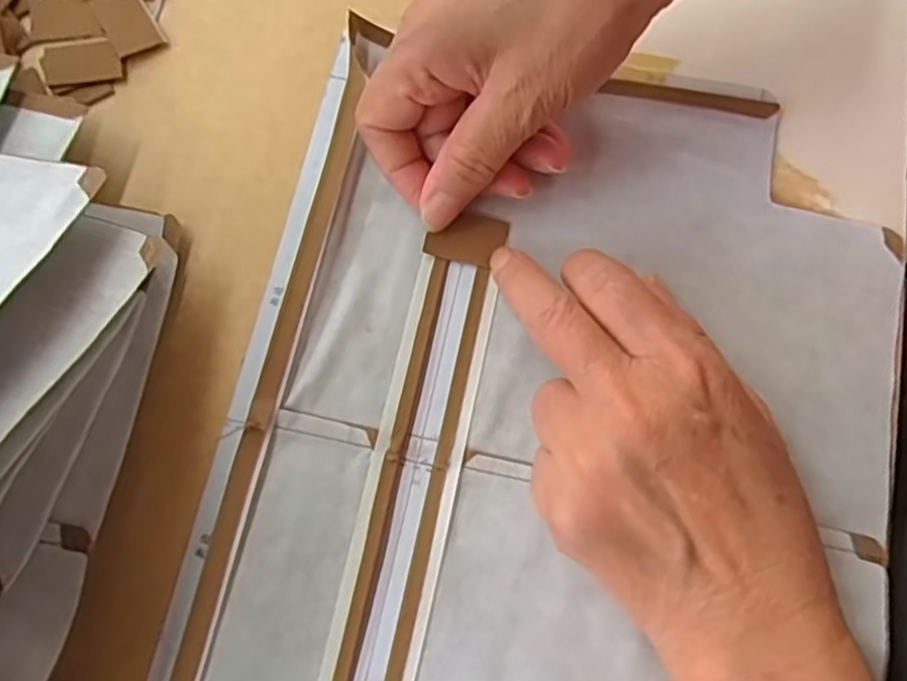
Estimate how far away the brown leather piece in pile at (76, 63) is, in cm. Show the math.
Edges: (41, 68), (119, 58)
Actual span ≈ 3.5 cm
Apparent span = √((119 − 41)² + (68 − 58)²) = 79 px
Focal length ≈ 710 px
Depth = focal length × actual span / apparent span = 710 × 3.5 / 79 = 31.5 cm
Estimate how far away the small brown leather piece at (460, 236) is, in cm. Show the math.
Edges: (426, 233), (493, 252)
Actual span ≈ 2.8 cm
Apparent span = √((493 − 426)² + (252 − 233)²) = 70 px
Depth = focal length × actual span / apparent span = 710 × 2.8 / 70 = 28.4 cm
